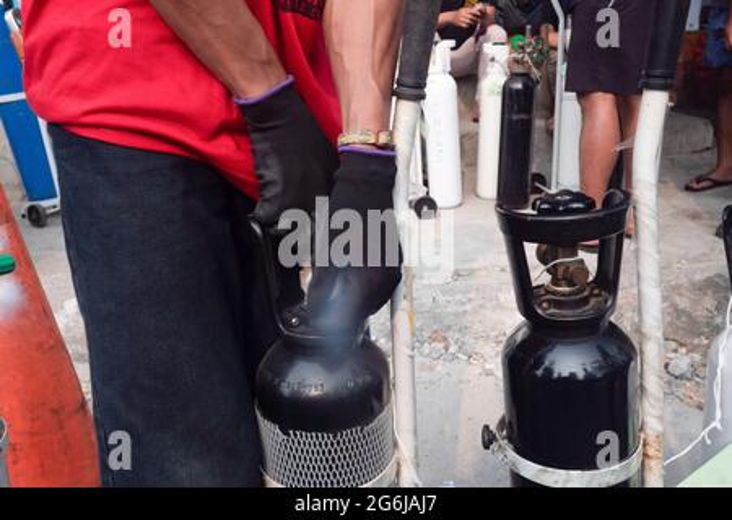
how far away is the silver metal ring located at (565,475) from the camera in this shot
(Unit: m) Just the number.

1.25

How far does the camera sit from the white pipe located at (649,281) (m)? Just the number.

1.29

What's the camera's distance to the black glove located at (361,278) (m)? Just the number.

1.18

